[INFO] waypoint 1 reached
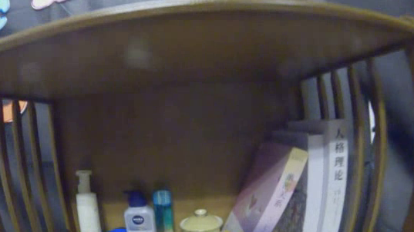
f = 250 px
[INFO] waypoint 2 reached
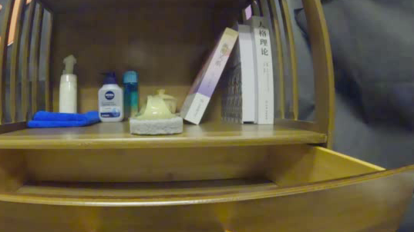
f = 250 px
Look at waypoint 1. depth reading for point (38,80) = 28.9 centimeters
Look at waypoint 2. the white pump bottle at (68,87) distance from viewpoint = 54.3 centimeters
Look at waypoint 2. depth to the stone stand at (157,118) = 33.4 centimeters
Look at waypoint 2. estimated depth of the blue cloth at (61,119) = 45.6 centimeters
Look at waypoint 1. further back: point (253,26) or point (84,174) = Point (84,174)
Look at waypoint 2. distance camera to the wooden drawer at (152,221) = 13.1 centimeters
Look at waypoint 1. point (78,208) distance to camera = 42.4 centimeters
